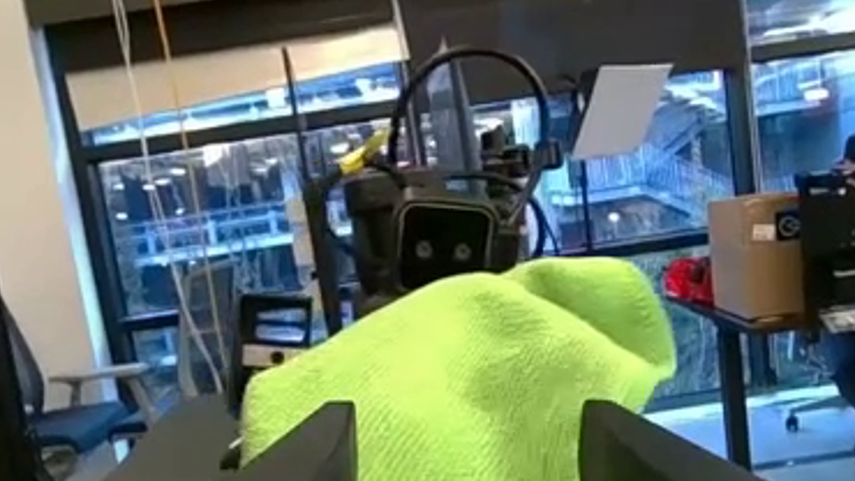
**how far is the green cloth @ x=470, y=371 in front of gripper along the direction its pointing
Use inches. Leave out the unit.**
4

